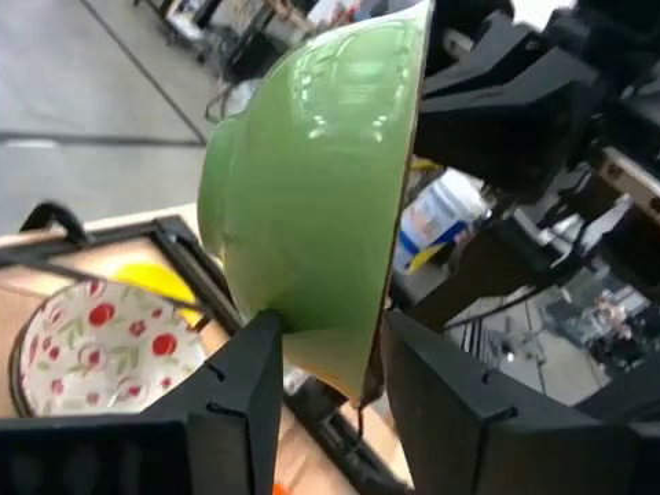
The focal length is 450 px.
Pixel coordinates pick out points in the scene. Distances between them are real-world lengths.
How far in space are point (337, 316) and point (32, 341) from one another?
20.4 cm

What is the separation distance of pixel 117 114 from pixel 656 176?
2.747 m

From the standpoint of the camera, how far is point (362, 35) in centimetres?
10.6

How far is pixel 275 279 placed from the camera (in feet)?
0.347

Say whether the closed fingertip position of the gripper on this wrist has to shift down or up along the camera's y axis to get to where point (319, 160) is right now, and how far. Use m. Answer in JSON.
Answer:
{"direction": "up", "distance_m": 0.039}

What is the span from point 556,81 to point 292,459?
572 millimetres

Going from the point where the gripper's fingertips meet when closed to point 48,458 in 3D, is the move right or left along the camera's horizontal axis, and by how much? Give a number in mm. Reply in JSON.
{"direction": "left", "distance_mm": 25}

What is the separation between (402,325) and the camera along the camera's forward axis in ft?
0.318

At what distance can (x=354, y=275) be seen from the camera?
0.316ft

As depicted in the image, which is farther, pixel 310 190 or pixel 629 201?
pixel 629 201

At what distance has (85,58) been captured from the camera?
8.608ft

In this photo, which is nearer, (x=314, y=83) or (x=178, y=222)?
(x=314, y=83)

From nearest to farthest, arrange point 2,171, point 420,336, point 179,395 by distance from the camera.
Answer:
point 179,395, point 420,336, point 2,171

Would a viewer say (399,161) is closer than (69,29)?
Yes

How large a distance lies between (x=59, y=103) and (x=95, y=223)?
1936mm

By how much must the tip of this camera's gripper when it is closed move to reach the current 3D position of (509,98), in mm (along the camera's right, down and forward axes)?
(69, -79, 72)

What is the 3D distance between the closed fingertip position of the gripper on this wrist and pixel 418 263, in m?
0.883

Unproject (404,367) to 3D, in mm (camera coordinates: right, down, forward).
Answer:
(15, 24, 89)

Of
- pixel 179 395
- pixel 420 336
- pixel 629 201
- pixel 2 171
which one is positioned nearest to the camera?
pixel 179 395

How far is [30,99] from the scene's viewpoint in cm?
199.4

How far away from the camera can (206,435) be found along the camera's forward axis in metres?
0.042

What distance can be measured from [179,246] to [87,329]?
47.6 cm

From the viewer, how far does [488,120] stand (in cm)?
18.2

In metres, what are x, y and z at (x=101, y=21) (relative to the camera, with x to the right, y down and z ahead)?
(-1.644, -1.623, 3.069)

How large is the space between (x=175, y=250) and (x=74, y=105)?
2.000 m

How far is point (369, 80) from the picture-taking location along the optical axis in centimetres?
9.8

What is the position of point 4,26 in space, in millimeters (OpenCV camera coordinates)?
(-1716, -1166, 2215)
